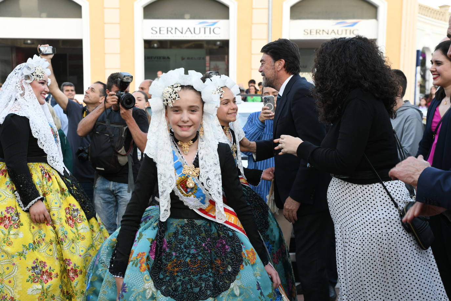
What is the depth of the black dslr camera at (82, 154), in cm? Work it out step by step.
Endpoints: (82, 146), (82, 160)
Real size ~ 15.2 cm
Size in pixels = 160 - 146 = 14 px
Focal length ~ 470 px
Distance = focal length * real size / size in pixels = 470 * 15.2 / 14 = 510.3 cm
